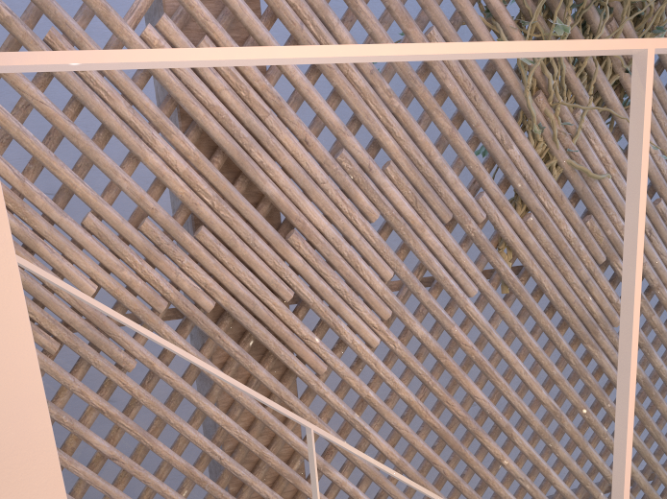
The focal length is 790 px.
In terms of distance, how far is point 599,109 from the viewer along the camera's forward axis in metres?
2.60

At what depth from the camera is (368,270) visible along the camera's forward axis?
2.30 m

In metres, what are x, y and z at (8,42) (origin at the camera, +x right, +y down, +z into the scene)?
(-0.68, -0.40, 1.94)

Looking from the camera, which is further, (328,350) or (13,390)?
(328,350)

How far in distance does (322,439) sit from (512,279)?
1579mm

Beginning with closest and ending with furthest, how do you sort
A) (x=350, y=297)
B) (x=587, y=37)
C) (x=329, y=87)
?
(x=350, y=297) → (x=587, y=37) → (x=329, y=87)

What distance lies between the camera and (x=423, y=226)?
239 cm

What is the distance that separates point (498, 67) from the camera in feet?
8.42

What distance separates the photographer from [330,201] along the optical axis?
225cm

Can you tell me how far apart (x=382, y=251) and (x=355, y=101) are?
352mm

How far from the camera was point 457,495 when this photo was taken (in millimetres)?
2492

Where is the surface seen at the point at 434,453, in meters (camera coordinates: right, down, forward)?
(0.31, 0.57, 2.39)

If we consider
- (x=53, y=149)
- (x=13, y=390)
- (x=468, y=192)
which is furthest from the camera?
(x=468, y=192)

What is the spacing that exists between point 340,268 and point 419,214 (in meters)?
0.29

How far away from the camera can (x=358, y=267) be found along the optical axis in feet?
7.49

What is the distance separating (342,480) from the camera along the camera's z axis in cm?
221

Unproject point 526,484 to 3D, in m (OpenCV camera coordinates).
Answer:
(0.64, 0.71, 2.57)

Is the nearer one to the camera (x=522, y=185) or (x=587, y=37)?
(x=522, y=185)

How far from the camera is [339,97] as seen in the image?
7.73ft

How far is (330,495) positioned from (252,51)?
176 cm

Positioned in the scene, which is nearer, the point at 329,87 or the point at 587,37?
the point at 587,37

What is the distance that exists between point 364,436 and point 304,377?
0.26 metres

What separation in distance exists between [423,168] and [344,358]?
5.39 ft
